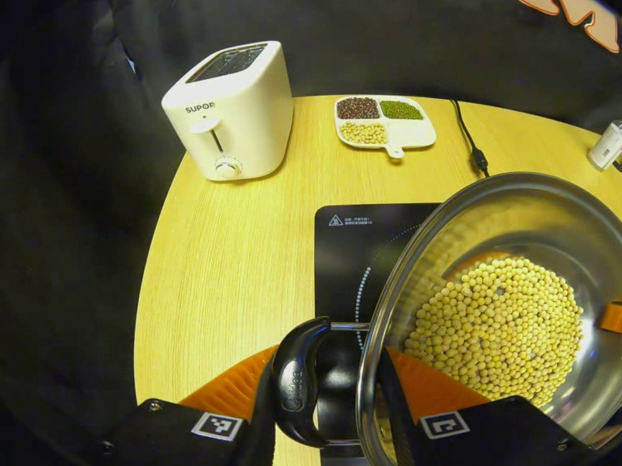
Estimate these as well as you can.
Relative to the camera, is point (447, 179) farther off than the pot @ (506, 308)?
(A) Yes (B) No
A
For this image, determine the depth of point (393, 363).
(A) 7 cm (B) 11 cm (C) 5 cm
B
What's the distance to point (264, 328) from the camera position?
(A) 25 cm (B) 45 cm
A
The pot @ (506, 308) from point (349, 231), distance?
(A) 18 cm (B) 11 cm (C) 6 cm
A
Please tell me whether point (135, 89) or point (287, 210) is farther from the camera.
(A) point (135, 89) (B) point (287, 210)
A
